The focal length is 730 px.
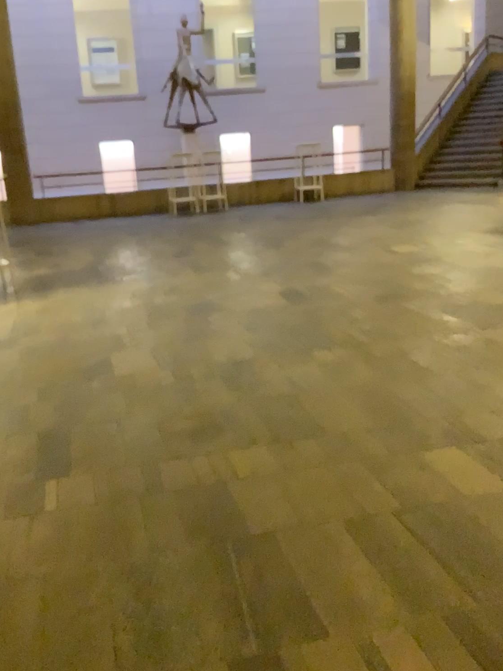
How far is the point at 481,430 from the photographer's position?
3.48m

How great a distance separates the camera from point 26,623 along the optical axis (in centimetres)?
221

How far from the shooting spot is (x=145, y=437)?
358 centimetres

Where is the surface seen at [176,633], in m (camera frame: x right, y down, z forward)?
(-0.22, 0.88, 2.14)

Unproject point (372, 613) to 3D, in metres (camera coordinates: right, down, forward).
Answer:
(0.36, 0.83, 2.18)

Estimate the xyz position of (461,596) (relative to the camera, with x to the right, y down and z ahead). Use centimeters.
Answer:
(64, 79, 224)

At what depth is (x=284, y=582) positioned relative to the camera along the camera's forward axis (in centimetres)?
236

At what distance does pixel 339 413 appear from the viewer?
3769mm

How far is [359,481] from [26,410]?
1997 millimetres

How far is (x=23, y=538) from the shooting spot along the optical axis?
2.70 m

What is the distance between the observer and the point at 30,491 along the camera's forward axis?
10.1ft

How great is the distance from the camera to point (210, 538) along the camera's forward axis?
8.66 feet

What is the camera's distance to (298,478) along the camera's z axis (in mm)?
3074
